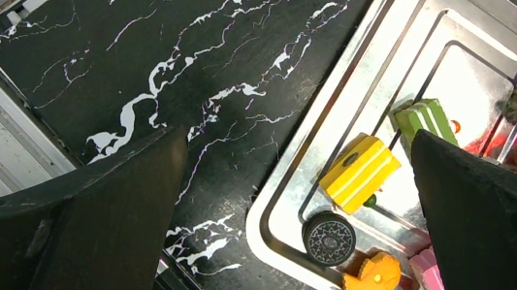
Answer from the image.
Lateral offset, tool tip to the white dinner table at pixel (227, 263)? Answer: This photo doesn't show any white dinner table.
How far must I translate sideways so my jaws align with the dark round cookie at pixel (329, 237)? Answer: Right: 2.6 cm
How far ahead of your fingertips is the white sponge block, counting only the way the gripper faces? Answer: I can't find the white sponge block in this picture.
